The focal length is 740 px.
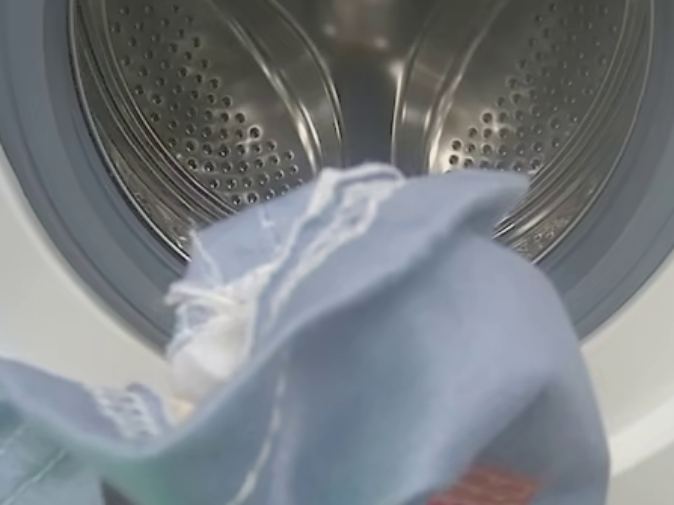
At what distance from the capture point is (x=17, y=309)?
36.7cm

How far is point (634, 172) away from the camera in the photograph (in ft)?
1.150

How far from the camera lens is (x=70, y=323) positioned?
1.218 ft

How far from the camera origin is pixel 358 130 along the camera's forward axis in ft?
2.213

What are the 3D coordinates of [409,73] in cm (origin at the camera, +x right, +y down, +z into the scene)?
(6.3, -15.5, 66.0)

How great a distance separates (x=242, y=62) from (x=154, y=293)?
0.341m

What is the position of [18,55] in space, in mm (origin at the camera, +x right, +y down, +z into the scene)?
(-133, -82, 316)

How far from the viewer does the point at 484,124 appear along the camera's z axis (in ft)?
2.102

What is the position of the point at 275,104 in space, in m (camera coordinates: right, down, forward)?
(-0.055, -0.130, 0.675)

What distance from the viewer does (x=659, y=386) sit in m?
0.377

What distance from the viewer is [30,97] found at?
0.323 meters

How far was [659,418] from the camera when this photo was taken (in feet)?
1.240

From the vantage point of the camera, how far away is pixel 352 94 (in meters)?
0.671

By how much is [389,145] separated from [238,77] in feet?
0.476
